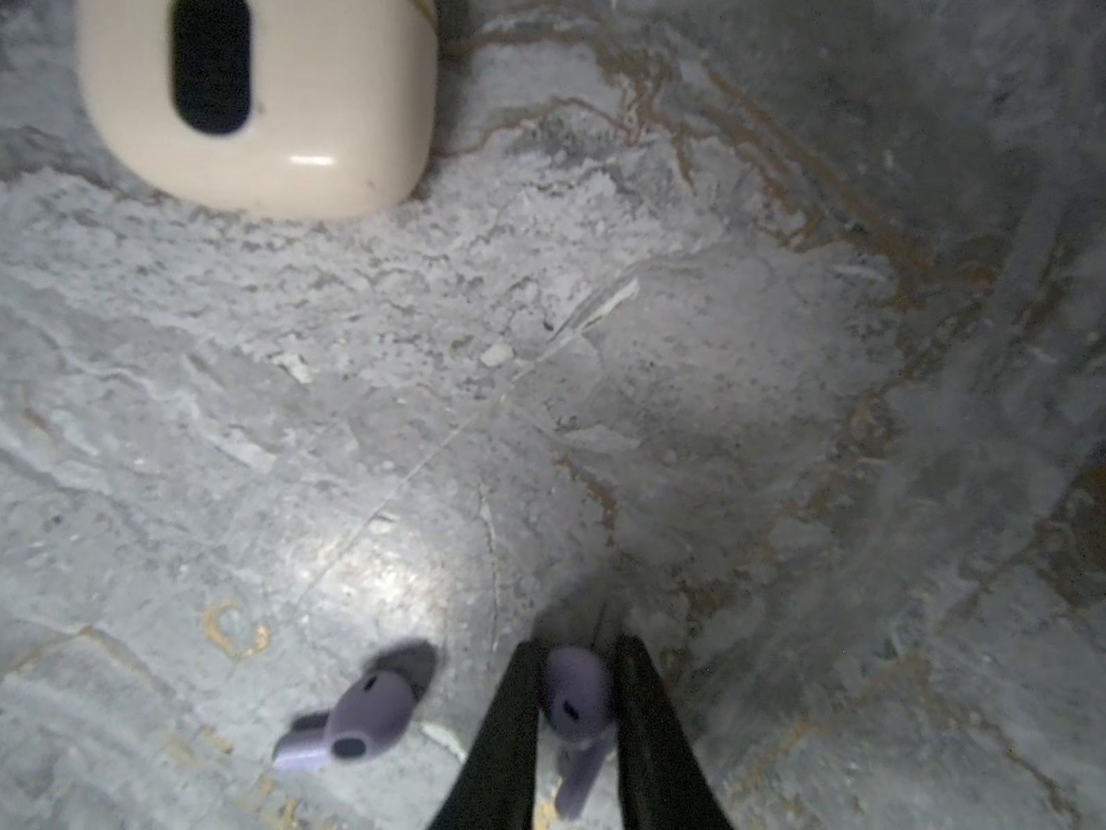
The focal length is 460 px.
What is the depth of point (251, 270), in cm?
9.1
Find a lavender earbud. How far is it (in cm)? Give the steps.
Pixel: (578, 681)
Edges: (554, 733), (612, 729)
Size in pixels = √((612 - 554)² + (733 - 729)²) = 58 px
Physical size ≈ 1.1 cm
Distance = focal length · physical size / size in pixels = 460 · 1.1 / 58 = 8.7 cm
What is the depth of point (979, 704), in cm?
9.6
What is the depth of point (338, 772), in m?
0.101
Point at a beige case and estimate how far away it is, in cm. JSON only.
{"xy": [324, 153], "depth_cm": 6.9}
